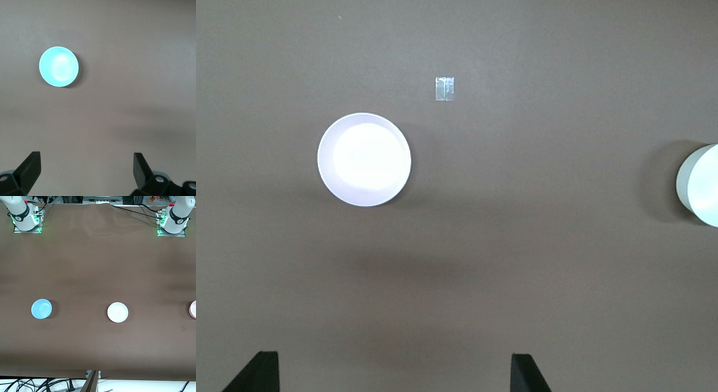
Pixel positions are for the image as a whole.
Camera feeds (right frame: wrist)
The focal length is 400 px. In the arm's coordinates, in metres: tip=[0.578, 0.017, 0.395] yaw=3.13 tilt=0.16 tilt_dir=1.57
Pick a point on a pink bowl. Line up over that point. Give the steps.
Pink bowl: at (363, 159)
Spot straight below the gripper: (413, 186)
Offset right in the image ≈ -0.065 m
Offset up in the image ≈ 0.039 m
Image right, in the arm's axes = (cos(yaw), sin(yaw)) = (cos(3.13), sin(3.13)) = (-1.000, 0.012)
Image up, in the arm's axes = (-sin(yaw), cos(yaw)) = (-0.012, -1.000)
Move = offset right * image right + offset up * image up = -0.065 * (-1.000, 0.012) + 0.039 * (-0.012, -1.000) = (0.065, -0.040) m
Goal = tip + move = (0.578, 0.017) + (0.065, -0.040) = (0.643, -0.023) m
Length of the move = sqrt(0.065^2 + (-0.040)^2) = 0.076 m
Lined up before moving (within 0.02 m)? 0.076 >= 0.02, so no
